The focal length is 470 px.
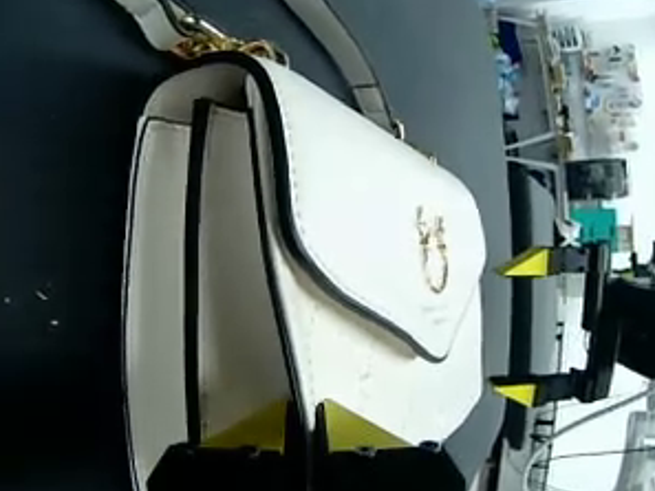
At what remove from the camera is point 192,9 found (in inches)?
5.94

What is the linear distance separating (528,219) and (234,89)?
1.095 metres

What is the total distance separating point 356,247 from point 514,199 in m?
1.083

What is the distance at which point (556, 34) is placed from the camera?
3769mm

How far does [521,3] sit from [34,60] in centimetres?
491.4

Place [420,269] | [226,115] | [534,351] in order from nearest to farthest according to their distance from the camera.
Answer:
[226,115], [420,269], [534,351]

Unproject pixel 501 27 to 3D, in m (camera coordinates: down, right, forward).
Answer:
(-2.147, 1.746, 4.043)

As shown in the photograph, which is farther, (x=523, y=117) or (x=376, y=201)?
(x=523, y=117)

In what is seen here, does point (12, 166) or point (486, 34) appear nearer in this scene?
point (12, 166)

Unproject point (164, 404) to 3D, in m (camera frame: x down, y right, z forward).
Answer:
(0.049, -0.049, 0.131)

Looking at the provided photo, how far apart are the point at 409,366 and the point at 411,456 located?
0.258 ft

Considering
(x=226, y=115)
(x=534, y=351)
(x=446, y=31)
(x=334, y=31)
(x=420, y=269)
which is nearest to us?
(x=226, y=115)

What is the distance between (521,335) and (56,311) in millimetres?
1133

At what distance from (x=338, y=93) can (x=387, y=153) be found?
106 mm

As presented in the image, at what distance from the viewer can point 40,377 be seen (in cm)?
10.2

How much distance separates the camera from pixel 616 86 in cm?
349.9

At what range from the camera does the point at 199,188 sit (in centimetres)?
12.1

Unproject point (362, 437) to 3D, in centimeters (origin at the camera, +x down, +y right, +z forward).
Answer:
(4.3, 0.8, 9.8)

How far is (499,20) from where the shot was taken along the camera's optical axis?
4049 mm

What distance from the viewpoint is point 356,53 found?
0.236 metres

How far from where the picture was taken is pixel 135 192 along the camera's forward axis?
0.128m

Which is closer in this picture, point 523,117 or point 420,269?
point 420,269

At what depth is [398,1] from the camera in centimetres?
34.0
